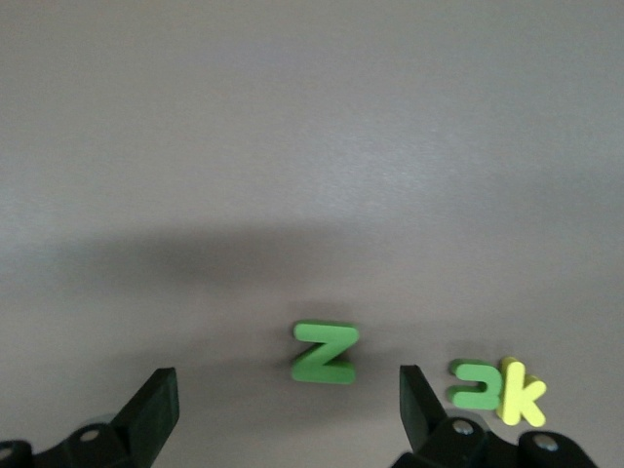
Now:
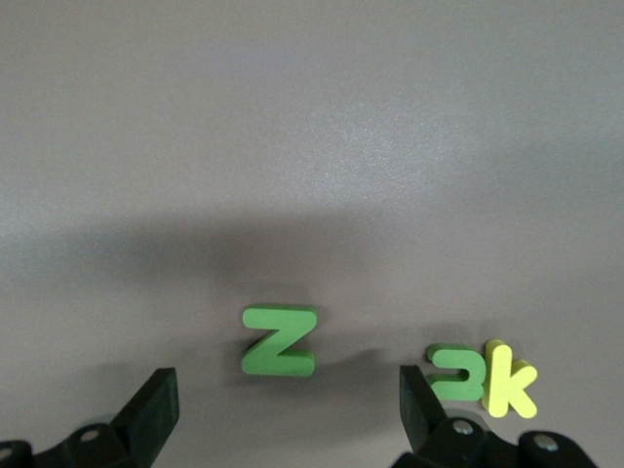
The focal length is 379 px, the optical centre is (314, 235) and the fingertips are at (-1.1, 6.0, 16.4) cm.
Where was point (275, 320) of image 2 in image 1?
[322, 334]
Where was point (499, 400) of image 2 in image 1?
[512, 410]
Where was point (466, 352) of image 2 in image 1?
[484, 367]
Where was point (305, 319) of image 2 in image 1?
[348, 334]
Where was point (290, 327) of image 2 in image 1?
[334, 340]
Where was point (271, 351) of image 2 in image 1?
[317, 361]
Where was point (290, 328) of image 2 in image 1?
[334, 341]
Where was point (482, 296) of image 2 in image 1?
[497, 317]
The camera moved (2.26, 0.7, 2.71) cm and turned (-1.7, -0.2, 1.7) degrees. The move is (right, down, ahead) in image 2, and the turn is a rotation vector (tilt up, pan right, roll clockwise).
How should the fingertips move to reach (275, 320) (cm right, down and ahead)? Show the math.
Match in image 1: (322, 334)
Lens distortion: small
With the camera's turn undone = (322, 334) rotated by (1.7, 0.2, -1.7) degrees = (326, 322)
Parallax in x = 326 - 275 = 51 px
Pixels from centre = 326 - 314 = 12 px
Depth = (focal length * move right - pixels from centre * move ahead) / parallax = (379 * 2.26 - 12 * 2.71) / 51 = (856.54 - 32.52) / 51 = 824.02 / 51 = 16.2 cm
Right of the camera = (x - centre x) * depth / focal length = (275 - 314) * 16.2 / 379 = -1.7 cm
Down from the camera = (y - centre y) * depth / focal length = (320 - 235) * 16.2 / 379 = 3.6 cm
Offset = (right, down, depth) - fingertips = (-1.7, 3.6, 16.2) - (-1.1, 6.0, 16.4) = (-0.6, -2.4, -0.2) cm
If I closed now, would that point be between the fingertips? no
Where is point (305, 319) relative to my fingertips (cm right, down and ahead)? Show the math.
Match in image 1: (348, 334)
Lens distortion: small
With the camera's turn undone = (348, 334) rotated by (1.7, 0.2, -1.7) degrees = (352, 321)
Parallax in x = 352 - 305 = 47 px
Pixels from centre = 352 - 314 = 38 px
Depth = (focal length * move right - pixels from centre * move ahead) / parallax = (379 * 2.26 - 38 * 2.71) / 47 = (856.54 - 102.98) / 47 = 753.56 / 47 = 16.0 cm
Right of the camera = (x - centre x) * depth / focal length = (305 - 314) * 16.0 / 379 = -0.4 cm
Down from the camera = (y - centre y) * depth / focal length = (319 - 235) * 16.0 / 379 = 3.5 cm
Offset = (right, down, depth) - fingertips = (-0.4, 3.5, 16.0) - (-1.1, 6.0, 16.4) = (0.7, -2.5, -0.4) cm
If I closed now, would that point be between the fingertips? no
